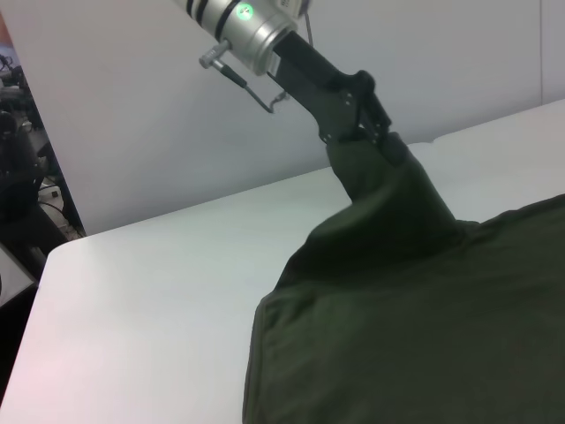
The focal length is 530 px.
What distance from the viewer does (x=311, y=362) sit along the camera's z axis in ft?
1.393

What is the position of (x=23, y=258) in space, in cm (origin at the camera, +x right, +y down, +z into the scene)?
(-86.7, 14.8, 177.5)

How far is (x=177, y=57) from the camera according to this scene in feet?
2.488

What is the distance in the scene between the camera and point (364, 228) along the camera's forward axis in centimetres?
52.8

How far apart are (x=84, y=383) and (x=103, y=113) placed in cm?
42.8

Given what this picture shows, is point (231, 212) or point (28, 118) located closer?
point (231, 212)

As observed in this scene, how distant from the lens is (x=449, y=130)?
0.918 m

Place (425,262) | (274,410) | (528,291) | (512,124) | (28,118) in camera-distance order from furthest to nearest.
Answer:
(28,118) → (512,124) → (425,262) → (528,291) → (274,410)

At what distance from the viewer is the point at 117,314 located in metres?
0.565

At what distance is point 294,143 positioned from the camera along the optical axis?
85.1cm

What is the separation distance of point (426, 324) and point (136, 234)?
46.5 cm

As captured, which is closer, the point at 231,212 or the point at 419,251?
the point at 419,251

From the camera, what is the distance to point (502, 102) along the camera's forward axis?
3.037 feet

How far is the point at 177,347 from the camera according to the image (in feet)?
1.601

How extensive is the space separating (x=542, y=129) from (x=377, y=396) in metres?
0.604

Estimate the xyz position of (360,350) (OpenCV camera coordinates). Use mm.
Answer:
(58, 109, 426)

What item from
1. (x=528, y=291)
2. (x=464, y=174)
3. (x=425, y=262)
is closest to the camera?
(x=528, y=291)

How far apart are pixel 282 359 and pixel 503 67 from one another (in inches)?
27.22

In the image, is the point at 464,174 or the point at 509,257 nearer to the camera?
the point at 509,257

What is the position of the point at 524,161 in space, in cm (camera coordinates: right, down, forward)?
(31.6, -7.0, 71.9)

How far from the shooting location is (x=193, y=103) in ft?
2.593

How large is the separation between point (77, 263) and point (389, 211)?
0.425 meters

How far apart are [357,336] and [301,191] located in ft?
1.224
